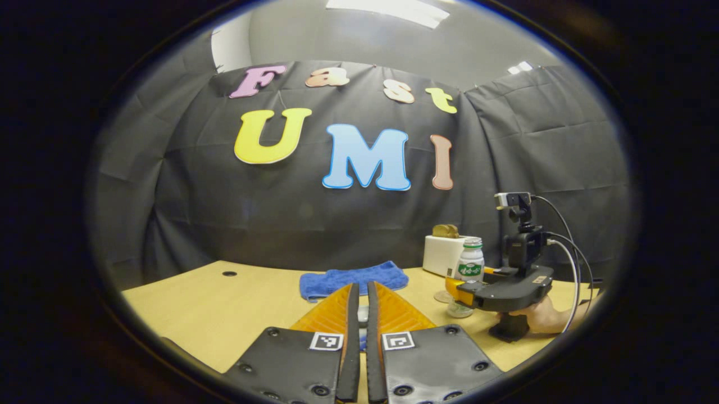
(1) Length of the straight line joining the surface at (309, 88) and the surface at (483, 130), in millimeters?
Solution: roughly 1100 mm
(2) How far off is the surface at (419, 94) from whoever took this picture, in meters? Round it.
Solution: That's 0.86 m.
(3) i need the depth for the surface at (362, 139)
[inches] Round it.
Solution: Close to 30 in.
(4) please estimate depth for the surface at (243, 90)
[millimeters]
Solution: 621 mm, roughly.
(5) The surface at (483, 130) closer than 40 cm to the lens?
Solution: no
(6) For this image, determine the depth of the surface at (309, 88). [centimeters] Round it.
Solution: It's 72 cm away.
